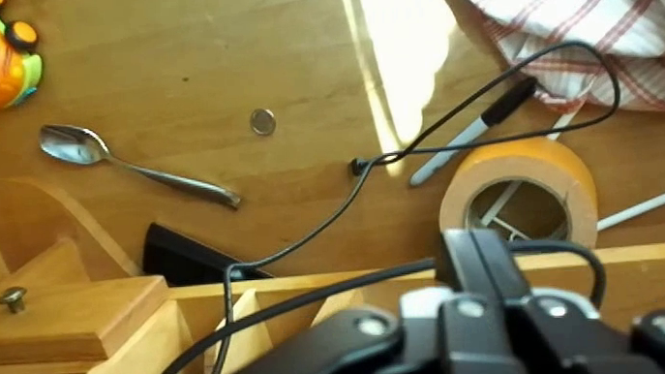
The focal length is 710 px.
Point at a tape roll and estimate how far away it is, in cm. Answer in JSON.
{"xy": [523, 202], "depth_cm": 58.7}
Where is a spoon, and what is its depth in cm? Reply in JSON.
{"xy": [72, 144], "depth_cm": 68.8}
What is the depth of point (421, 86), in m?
0.575
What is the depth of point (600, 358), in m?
0.104
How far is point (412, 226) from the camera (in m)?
0.628
